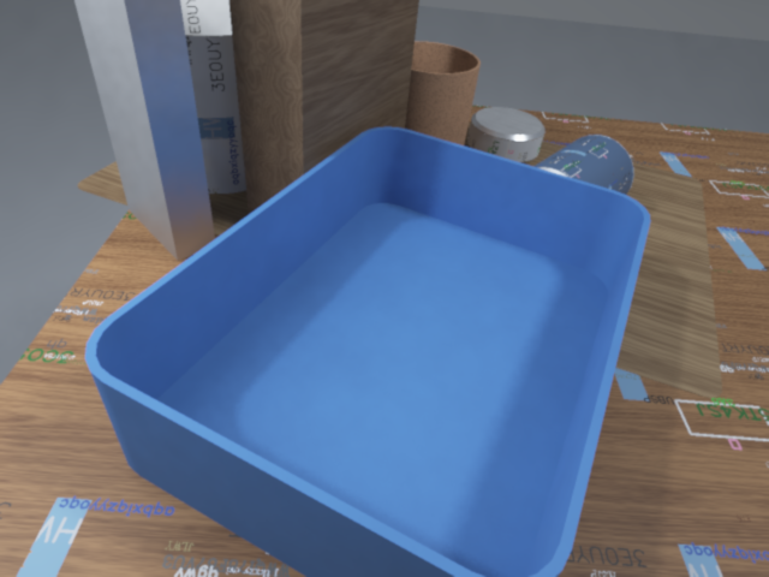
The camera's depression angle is 40 deg.
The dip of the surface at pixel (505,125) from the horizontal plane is 0 deg.
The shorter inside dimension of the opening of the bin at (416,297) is 9.1 in.
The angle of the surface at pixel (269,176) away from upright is 0 deg.
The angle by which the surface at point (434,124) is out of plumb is 1 deg.
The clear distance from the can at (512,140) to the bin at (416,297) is 5.7 in.
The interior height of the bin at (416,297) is 3.0 in.
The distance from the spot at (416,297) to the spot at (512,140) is 10.5 in.
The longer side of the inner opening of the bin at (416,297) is 12.6 in.
